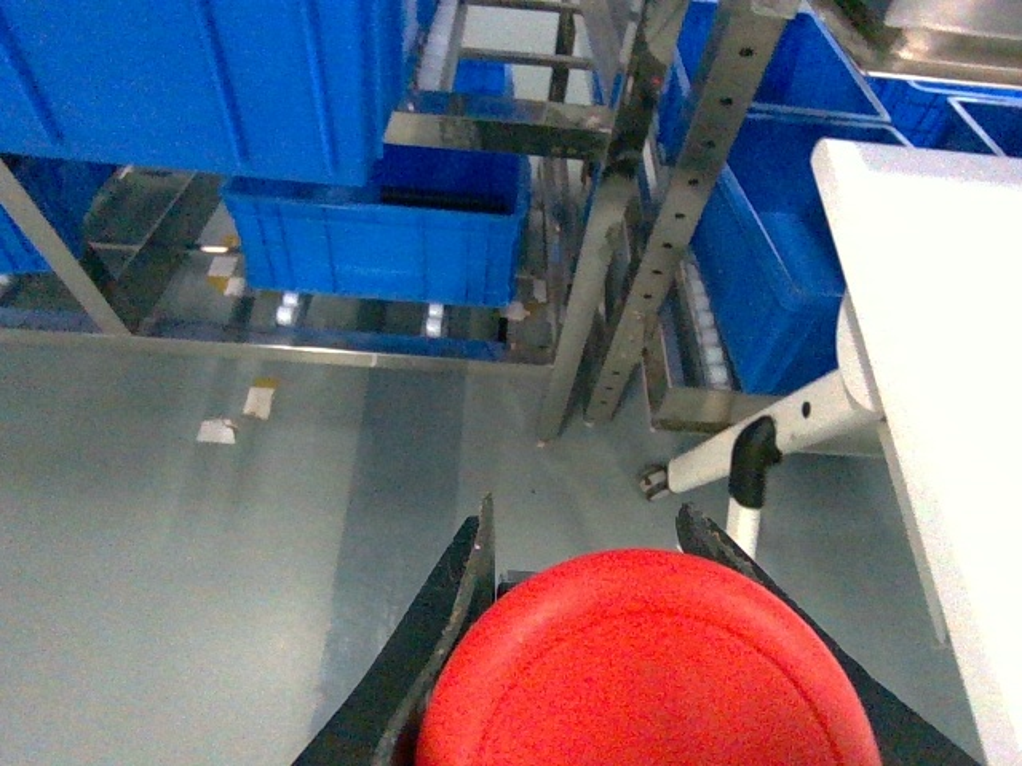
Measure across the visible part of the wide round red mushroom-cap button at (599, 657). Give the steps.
Real size ≈ 3.8 cm
Opposite edges: (449, 657), (835, 657)
Size in the image = 835 - 449 = 386 px
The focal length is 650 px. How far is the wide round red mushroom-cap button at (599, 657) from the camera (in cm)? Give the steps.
Depth = focal length · real size / size in the image = 650 · 3.8 / 386 = 6.4 cm
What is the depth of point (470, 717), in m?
0.060
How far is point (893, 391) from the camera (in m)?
0.411
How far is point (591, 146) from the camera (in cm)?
64.2
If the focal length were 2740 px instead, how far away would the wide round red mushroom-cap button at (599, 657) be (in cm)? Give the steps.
Depth = focal length · real size / size in the image = 2740 · 3.8 / 386 = 27.0 cm
